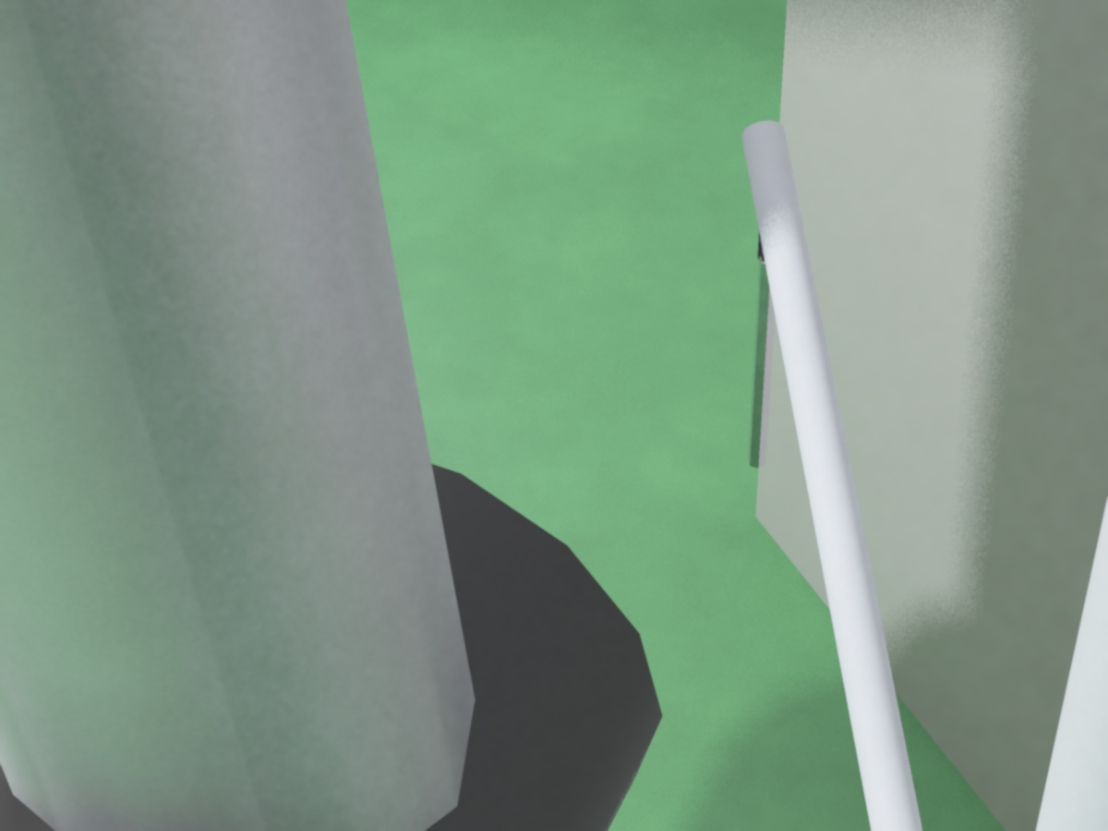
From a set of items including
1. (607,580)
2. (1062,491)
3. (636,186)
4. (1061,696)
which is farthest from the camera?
(636,186)

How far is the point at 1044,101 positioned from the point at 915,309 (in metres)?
0.10

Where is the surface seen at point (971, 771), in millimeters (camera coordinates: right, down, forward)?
(115, 98, 681)

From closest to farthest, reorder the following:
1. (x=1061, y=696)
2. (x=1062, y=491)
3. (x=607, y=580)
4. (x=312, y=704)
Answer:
(x=312, y=704) < (x=1062, y=491) < (x=1061, y=696) < (x=607, y=580)

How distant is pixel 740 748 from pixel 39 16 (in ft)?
1.45

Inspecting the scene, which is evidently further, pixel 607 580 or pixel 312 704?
pixel 607 580

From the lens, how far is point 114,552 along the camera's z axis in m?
0.35

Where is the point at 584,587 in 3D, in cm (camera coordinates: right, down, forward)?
(0.6, 3.3, 47.1)

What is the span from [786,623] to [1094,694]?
52.6cm

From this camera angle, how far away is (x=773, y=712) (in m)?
0.70

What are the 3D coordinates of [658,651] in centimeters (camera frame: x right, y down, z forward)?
(3.1, 6.9, 72.0)

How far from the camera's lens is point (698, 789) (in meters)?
0.69

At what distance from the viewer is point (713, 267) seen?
0.83 m

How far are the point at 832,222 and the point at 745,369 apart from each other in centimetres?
16.7

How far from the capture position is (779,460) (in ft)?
2.37

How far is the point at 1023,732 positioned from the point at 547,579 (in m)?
0.22

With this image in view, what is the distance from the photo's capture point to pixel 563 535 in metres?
0.75

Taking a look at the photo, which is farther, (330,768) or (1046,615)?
(1046,615)

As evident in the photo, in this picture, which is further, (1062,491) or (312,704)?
(1062,491)

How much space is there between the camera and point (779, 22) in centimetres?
92.5

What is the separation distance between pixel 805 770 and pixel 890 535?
0.235 feet

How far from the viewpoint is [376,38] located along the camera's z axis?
3.029 feet

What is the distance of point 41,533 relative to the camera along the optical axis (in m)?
0.35
